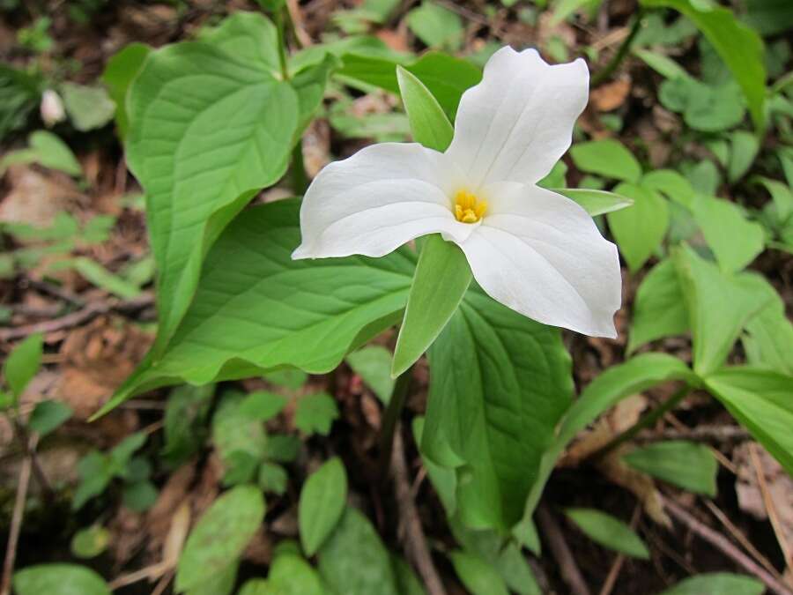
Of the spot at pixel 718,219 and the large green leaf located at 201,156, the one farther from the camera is the spot at pixel 718,219.
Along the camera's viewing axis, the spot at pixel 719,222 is 0.27 m out.
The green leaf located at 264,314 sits 0.20 m from the camera.
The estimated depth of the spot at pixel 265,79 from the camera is 0.23 m.
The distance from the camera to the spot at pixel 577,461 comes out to 0.28 m.
